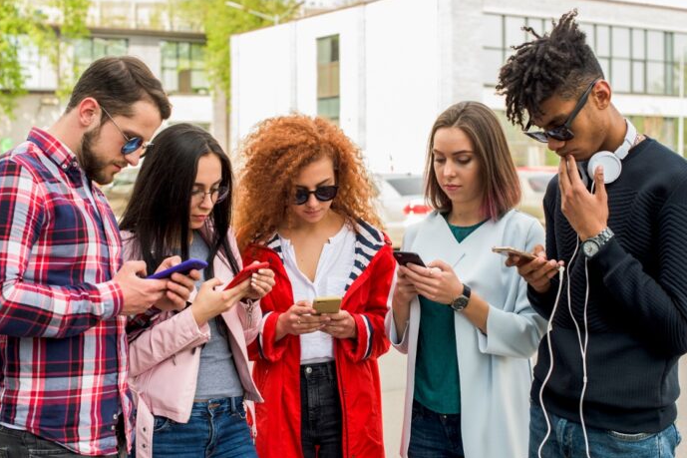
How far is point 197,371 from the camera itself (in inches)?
126

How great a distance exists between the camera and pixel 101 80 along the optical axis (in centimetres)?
275

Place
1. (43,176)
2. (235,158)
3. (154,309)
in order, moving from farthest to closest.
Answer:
1. (235,158)
2. (154,309)
3. (43,176)

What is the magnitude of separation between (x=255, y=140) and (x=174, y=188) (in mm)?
704

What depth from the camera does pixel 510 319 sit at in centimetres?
325

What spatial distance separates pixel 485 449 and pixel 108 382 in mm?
1355

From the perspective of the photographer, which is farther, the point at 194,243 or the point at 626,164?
the point at 194,243

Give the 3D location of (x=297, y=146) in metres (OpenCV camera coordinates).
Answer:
(-0.19, -0.33, 3.74)

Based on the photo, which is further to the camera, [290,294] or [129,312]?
[290,294]

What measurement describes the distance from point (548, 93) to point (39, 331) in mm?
1556

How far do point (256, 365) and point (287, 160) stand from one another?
826mm

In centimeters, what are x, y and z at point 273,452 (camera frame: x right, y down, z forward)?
(-26, 84, 347)

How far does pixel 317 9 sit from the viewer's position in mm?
65788

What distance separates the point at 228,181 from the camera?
3.49 m

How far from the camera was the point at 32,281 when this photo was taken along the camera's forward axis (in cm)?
252

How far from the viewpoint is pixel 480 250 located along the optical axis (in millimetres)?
3440

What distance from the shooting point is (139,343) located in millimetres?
3167

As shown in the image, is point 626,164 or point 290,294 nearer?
point 626,164

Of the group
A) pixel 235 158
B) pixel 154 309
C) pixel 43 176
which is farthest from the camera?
pixel 235 158

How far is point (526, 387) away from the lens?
3.44 metres

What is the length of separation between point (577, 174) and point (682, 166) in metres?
0.28

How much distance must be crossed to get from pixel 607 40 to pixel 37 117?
96.8 feet

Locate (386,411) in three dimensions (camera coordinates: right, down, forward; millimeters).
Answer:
(314, 1338, 6780)
